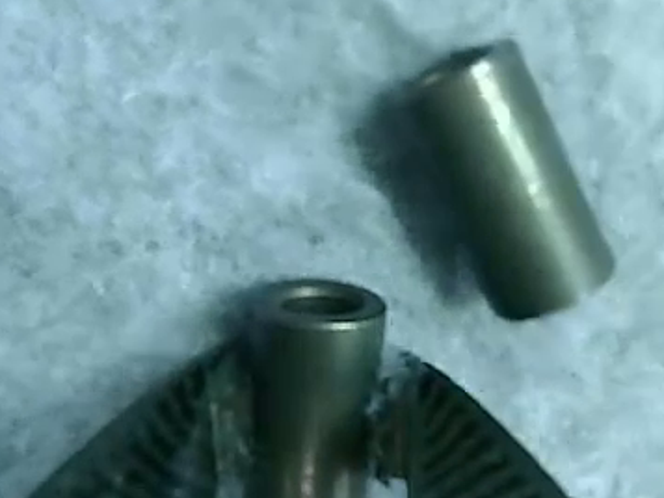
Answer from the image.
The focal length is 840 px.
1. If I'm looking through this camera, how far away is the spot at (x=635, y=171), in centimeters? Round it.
I'd say 12 cm.
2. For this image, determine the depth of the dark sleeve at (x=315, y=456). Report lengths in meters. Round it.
It's about 0.11 m away.
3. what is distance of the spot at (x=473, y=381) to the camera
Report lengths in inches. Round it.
5 in.
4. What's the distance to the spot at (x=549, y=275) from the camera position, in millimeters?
The depth is 105 mm.
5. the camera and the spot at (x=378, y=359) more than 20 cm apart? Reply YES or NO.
NO
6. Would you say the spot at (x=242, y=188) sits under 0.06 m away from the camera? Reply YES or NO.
NO
